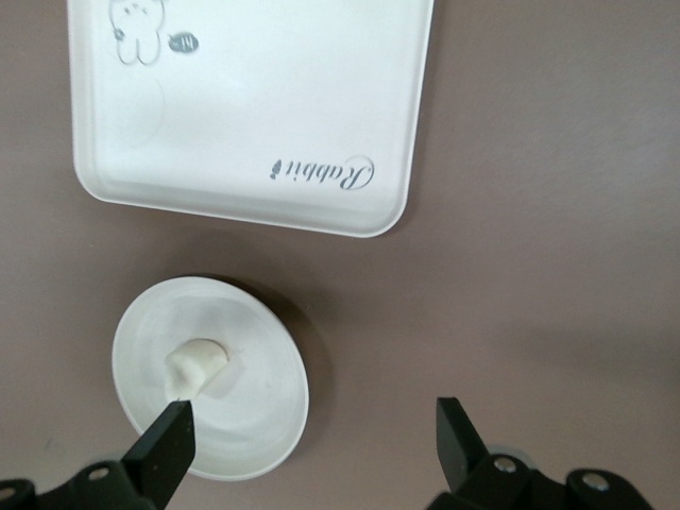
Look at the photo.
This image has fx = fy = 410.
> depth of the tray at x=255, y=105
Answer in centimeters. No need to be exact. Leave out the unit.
34
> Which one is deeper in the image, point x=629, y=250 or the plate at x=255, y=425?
plate at x=255, y=425
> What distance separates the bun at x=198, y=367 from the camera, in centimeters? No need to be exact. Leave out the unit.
37
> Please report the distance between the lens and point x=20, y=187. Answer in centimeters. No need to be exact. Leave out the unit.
41
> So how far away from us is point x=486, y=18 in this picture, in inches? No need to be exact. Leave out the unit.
11
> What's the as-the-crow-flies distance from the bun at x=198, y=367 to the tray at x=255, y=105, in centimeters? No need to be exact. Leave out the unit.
23
